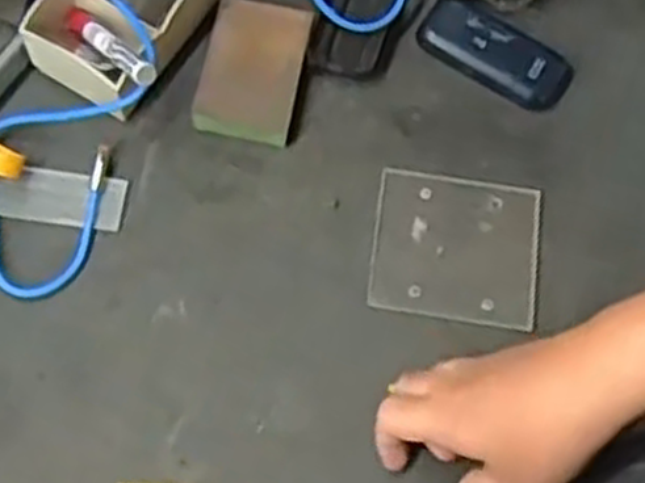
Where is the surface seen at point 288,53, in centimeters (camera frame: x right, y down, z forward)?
(-2.5, -13.6, 74.1)

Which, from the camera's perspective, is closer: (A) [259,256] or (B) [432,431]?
(B) [432,431]

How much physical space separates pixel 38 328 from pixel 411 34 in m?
0.342

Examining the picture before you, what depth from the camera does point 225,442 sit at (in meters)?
0.669

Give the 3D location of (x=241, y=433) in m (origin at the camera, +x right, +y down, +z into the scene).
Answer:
(-0.052, 0.123, 0.672)

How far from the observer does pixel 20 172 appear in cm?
68.8

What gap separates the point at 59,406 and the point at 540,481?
11.93 inches

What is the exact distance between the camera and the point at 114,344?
2.238 feet

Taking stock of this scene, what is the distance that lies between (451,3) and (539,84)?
3.55 inches

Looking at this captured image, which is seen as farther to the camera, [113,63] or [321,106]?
[321,106]

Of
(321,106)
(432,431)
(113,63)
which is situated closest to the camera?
(432,431)

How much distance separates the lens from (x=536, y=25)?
0.781 m

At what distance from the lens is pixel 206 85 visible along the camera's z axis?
73.6 cm

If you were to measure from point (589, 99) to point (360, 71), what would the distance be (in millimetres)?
170

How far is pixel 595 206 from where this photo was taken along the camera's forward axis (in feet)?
2.451

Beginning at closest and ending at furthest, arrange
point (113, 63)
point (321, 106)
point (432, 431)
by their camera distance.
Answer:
point (432, 431), point (113, 63), point (321, 106)

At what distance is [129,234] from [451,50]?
0.270m

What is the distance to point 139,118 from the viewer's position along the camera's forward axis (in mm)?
733

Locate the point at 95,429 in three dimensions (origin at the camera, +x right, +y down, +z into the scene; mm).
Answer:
(-146, 120, 666)

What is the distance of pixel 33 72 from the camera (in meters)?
0.733

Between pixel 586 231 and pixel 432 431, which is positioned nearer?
pixel 432 431

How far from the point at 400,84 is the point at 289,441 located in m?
0.271

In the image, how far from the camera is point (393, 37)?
769mm
